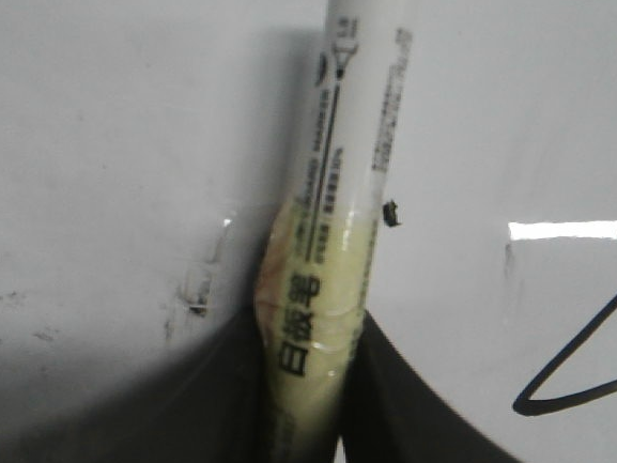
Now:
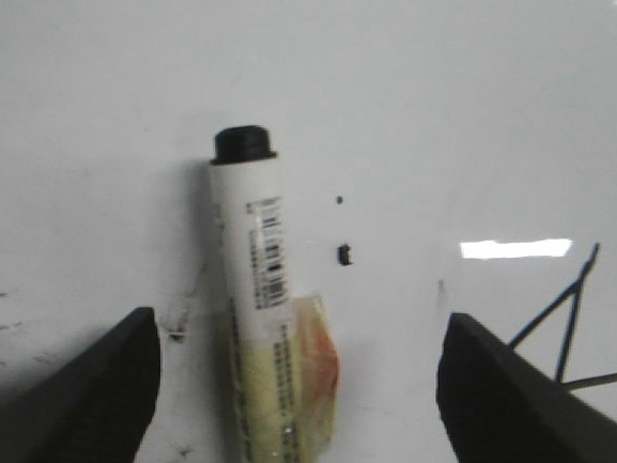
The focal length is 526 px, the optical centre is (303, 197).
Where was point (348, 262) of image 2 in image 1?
[395, 222]
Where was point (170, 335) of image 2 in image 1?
[190, 307]
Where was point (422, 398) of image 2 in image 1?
[491, 382]
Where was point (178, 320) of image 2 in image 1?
[198, 290]
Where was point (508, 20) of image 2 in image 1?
out of view
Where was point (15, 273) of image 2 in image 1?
[7, 235]
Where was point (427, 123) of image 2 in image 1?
[490, 53]
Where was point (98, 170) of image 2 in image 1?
[99, 113]
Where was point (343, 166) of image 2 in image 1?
hidden
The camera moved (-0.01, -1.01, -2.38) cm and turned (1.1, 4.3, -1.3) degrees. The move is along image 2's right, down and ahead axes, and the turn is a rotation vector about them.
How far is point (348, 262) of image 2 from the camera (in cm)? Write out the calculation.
Match in image 1: (395, 222)
Lens distortion: small
Corrected for the turn = (395, 222) rotated by (-1.1, -4.3, 1.3) degrees = (354, 233)
Parallax in y = 233 - 262 = -29 px
Pixels from centre = 233 - 197 = 36 px
Depth = (focal length * move down - pixels from centre * move ahead) / parallax = (526 * (-1.01) - 36 * (-2.38)) / (-29) = (-531.26 - (-85.68)) / (-29) = -445.58 / (-29) = 15.4 cm
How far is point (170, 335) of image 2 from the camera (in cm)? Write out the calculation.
Match in image 1: (190, 307)
Lens distortion: small
Corrected for the turn = (190, 307) rotated by (-1.1, -4.3, 1.3) degrees = (145, 317)
Parallax in x = 145 - 170 = -25 px
Pixels from centre = 145 - 303 = -158 px
Depth = (focal length * move right - pixels from centre * move ahead) / parallax = (526 * (-0.01) - (-158) * (-2.38)) / (-25) = (-5.26 - 376.04) / (-25) = -381.3 / (-25) = 15.3 cm
